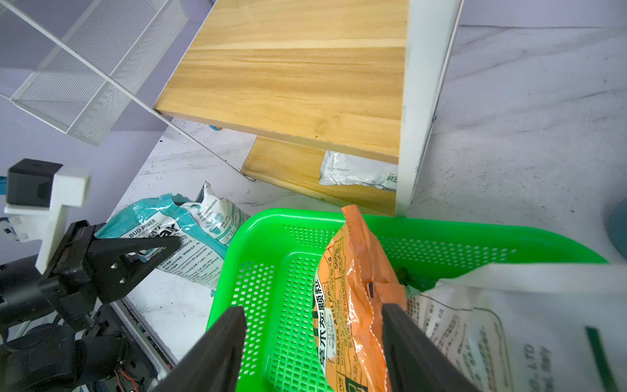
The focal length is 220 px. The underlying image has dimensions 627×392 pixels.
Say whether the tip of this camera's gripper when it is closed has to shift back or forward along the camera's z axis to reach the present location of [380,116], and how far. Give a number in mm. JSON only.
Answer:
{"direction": "forward", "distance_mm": 55}

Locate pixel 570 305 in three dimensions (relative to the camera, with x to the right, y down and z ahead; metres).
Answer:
(0.085, 0.035, 0.072)

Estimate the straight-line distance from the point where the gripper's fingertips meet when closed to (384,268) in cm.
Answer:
9.4

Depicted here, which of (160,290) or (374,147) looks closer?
(374,147)

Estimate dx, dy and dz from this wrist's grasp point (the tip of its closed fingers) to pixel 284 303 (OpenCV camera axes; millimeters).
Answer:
(-38, 108, 238)

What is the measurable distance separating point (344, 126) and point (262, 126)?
0.230ft

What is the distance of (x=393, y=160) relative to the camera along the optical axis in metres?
0.145

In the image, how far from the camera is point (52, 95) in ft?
1.397

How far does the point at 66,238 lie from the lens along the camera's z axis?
230 mm

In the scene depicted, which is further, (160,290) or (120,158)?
(120,158)

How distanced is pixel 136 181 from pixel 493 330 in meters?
0.713

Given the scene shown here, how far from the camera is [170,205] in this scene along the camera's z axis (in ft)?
0.827

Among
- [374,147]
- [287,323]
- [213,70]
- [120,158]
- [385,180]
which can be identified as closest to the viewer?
[374,147]

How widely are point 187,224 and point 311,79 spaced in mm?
208

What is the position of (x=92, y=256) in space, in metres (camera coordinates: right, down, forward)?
(-0.214, 0.060, 0.217)

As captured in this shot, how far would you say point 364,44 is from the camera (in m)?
0.177

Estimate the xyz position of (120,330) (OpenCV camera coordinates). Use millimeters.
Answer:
(-358, 245, 416)

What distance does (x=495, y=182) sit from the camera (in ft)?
0.984

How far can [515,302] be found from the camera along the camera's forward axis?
8.7 centimetres

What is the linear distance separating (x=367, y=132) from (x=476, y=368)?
131 mm

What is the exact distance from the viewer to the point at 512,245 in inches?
7.86

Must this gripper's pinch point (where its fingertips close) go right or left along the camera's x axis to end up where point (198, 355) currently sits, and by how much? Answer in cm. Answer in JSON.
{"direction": "left", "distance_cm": 3.5}

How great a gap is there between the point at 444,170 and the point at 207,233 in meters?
0.342

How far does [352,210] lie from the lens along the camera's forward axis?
171 millimetres

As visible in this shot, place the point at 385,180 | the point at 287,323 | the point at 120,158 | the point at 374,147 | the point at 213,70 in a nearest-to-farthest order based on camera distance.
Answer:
1. the point at 374,147
2. the point at 213,70
3. the point at 385,180
4. the point at 287,323
5. the point at 120,158

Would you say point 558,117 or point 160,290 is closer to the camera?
point 558,117

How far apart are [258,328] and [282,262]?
9.0 cm
